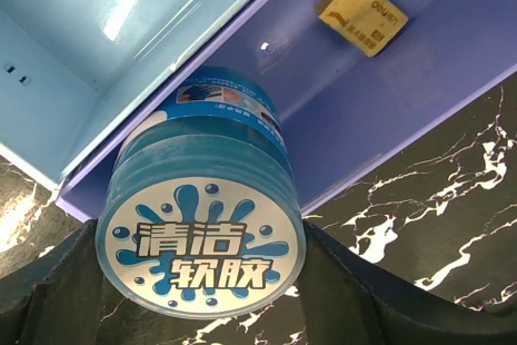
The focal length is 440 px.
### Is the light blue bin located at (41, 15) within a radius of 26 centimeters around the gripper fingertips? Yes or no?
Yes.

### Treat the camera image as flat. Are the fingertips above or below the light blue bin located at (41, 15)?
Below.

